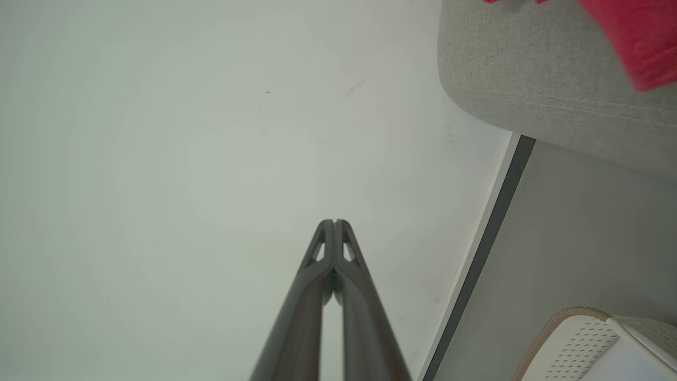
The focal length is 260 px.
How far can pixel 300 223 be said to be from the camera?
626mm

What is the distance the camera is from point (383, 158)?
0.566 meters

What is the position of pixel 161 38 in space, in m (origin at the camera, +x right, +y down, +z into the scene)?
(-0.315, -0.314, 0.450)

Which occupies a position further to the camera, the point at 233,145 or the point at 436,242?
the point at 436,242

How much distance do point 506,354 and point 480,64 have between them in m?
0.677

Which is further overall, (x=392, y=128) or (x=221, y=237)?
(x=221, y=237)

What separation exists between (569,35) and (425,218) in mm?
504

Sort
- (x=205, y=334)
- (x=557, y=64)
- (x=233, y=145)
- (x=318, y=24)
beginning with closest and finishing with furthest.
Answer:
(x=557, y=64) → (x=318, y=24) → (x=233, y=145) → (x=205, y=334)

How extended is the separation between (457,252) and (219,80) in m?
0.689

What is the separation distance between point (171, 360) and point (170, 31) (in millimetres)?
918

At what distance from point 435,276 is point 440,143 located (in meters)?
0.374

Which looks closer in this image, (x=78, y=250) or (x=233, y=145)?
(x=233, y=145)

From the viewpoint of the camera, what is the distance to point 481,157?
579mm

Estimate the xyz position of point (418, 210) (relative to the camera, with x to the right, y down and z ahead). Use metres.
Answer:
(0.202, -0.005, 0.627)

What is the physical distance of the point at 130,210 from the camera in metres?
0.590

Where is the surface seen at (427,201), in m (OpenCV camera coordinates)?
(0.222, -0.026, 0.618)

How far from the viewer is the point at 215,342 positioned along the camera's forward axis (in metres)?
0.789

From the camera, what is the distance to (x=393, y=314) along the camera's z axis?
2.524ft

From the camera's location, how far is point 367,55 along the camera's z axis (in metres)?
0.479

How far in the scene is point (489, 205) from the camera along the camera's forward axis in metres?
0.627

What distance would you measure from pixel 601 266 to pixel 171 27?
0.866 meters

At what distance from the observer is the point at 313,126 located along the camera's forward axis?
20.87 inches

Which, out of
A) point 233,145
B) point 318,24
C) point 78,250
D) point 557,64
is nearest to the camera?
point 557,64
